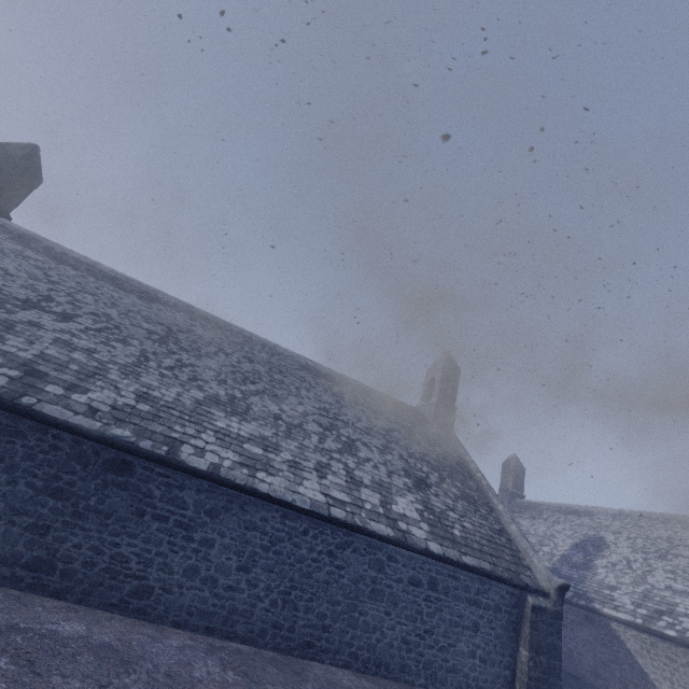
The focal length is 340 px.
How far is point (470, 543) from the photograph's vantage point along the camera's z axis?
1055 centimetres

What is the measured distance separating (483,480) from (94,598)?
1311 centimetres

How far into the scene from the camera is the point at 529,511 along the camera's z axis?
2752 centimetres

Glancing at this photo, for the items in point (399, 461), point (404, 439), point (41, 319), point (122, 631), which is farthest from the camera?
point (404, 439)

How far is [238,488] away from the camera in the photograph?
8.05 m

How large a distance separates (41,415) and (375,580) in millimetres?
8503

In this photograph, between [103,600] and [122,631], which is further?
[103,600]

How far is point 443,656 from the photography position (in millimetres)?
8766

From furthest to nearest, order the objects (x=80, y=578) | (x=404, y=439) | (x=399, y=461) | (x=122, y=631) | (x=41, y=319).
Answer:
(x=404, y=439) > (x=399, y=461) > (x=41, y=319) > (x=80, y=578) > (x=122, y=631)

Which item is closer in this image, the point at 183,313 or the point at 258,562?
the point at 258,562

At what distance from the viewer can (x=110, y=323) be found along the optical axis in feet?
36.9

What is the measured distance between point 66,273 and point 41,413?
8.25 meters

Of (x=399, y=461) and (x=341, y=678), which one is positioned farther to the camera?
(x=399, y=461)

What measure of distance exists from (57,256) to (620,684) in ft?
96.3

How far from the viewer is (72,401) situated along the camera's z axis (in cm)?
777

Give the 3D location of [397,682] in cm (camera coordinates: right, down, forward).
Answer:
(127, 802, 819)

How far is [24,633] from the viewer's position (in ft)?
16.9

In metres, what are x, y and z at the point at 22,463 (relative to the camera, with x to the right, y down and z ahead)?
(-6.43, 2.37, 6.88)

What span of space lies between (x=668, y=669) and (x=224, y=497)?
1893cm

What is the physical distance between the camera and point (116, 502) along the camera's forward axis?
23.8 feet

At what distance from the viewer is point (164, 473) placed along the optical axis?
773 cm

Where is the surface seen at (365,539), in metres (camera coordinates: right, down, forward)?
(0.55, 5.08, 8.96)

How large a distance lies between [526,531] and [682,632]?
11.4 m
